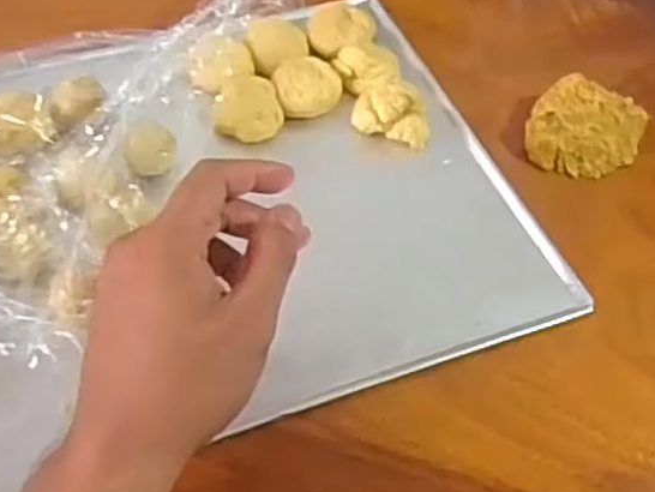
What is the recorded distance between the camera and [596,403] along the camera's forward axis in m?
0.422

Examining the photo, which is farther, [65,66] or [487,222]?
[65,66]

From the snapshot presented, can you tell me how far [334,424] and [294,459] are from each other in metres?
0.029

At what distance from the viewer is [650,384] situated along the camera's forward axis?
0.429m

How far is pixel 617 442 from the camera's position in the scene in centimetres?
40.9

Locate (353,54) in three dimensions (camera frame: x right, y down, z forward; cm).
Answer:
(1.8, -13.6, 56.4)

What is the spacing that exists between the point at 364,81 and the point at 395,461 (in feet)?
0.907

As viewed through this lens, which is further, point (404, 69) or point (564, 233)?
point (404, 69)

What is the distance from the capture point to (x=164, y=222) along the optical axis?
1.099ft

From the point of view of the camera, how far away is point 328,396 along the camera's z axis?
1.412ft

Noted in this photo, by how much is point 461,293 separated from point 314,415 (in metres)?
0.119

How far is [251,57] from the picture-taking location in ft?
1.877

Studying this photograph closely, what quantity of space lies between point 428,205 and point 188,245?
22.1cm

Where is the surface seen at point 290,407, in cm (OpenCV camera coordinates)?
(-1.9, 8.5, 42.3)

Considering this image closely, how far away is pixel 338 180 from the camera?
524mm

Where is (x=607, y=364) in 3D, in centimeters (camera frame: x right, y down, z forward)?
(15.4, 6.5, 43.6)

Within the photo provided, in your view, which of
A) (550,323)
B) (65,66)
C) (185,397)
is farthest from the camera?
(65,66)

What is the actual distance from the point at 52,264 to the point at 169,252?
4.78 inches

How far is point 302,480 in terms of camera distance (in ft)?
1.291

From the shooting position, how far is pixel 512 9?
0.657m

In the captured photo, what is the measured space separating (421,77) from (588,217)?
16.7 centimetres

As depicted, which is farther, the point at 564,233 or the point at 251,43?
the point at 251,43

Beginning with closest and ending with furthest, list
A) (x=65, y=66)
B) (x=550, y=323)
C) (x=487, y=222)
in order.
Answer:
(x=550, y=323), (x=487, y=222), (x=65, y=66)
